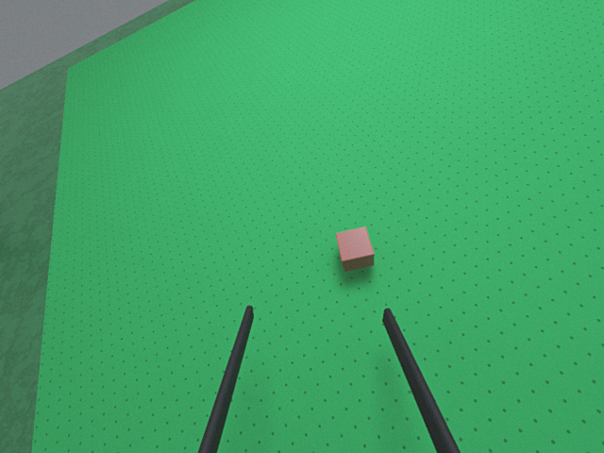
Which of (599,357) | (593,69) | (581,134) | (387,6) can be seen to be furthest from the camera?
(387,6)

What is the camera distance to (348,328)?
0.563ft

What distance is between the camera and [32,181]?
6.139ft

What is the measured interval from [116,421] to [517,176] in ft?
1.151

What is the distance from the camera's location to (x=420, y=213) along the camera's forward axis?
0.199m

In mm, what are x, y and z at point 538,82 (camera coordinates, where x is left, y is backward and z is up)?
(-221, -233, 134)

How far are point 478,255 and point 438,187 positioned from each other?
6.2 cm

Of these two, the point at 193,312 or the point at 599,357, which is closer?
the point at 599,357

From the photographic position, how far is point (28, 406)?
102.9 centimetres

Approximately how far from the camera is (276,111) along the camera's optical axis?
30.6cm

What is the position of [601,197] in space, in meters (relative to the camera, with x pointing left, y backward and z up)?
(-0.208, -0.173, 0.020)

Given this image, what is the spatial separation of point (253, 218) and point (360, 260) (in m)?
0.112

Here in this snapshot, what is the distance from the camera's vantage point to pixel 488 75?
25.1cm

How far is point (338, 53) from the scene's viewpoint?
334mm

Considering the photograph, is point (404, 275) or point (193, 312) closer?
point (404, 275)

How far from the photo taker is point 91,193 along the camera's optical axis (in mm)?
316

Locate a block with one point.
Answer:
(355,249)

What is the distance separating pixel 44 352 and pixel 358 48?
472mm
